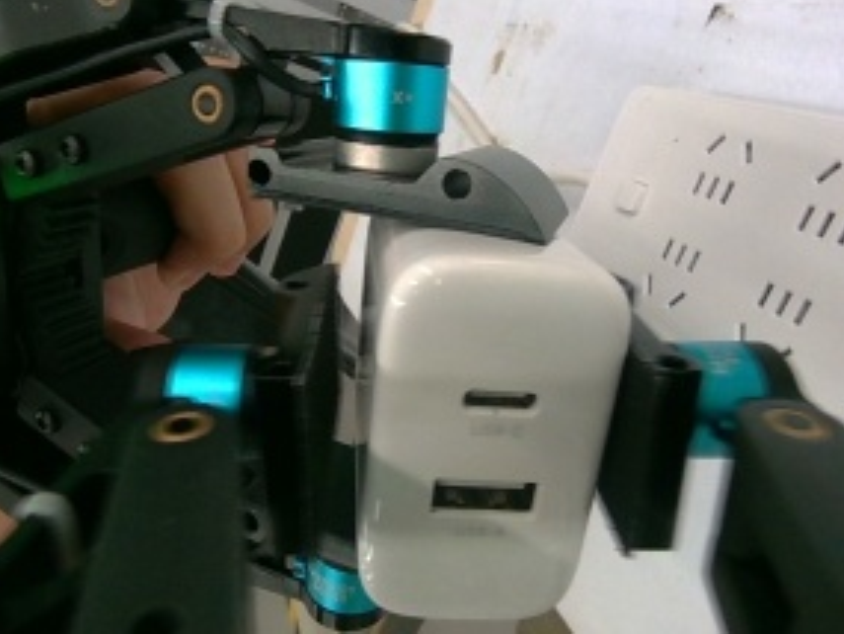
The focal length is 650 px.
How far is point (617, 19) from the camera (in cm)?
32.3
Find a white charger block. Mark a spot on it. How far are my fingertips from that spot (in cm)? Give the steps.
Where the fingertips would meet: at (432, 315), depth ≈ 11.2 cm
White charger block: at (498, 315), depth ≈ 8.9 cm
Ahead = object depth - fingertip depth = 8.9 - 11.2 = -2.3 cm
Right of the fingertips ≈ 0.7 cm
Down from the fingertips ≈ -0.1 cm
Distance = √(ahead² + right² + down²) = √((-2.3)² + 0.7² + (-0.1)²) = 2.4 cm
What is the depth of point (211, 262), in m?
0.164
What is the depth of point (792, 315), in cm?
18.6
